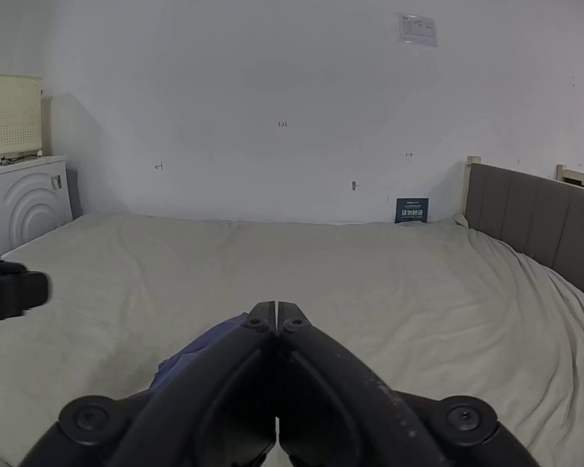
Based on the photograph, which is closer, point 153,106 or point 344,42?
point 344,42

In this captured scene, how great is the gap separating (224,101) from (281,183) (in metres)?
0.482

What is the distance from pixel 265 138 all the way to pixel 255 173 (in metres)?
0.176

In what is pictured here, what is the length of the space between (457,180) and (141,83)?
1.738m

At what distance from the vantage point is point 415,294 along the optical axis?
664 millimetres

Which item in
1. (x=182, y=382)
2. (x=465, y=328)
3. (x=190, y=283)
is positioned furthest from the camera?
(x=190, y=283)

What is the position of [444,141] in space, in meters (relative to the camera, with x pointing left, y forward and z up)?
(-0.772, 1.157, 0.429)

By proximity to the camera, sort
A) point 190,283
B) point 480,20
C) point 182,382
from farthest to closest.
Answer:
point 480,20 → point 190,283 → point 182,382

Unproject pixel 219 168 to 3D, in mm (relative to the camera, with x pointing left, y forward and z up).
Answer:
(354, 1246, 307)

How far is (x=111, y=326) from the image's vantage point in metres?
0.502

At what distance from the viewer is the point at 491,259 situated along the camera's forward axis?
0.767 m

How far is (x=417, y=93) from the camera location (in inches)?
42.76

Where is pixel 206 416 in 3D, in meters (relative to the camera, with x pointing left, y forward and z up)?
(0.019, 0.053, -0.044)

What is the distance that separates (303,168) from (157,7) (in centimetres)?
119.2

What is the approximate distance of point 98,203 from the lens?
134.4 centimetres

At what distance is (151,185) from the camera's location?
1288mm

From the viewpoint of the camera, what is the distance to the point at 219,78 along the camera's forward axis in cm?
109.6

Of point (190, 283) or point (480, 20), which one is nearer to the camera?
point (190, 283)

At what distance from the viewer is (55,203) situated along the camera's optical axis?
1.094 metres

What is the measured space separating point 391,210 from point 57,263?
143.8cm

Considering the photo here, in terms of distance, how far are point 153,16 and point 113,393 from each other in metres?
1.594

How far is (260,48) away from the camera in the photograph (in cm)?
104.2

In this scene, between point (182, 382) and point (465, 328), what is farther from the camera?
point (465, 328)
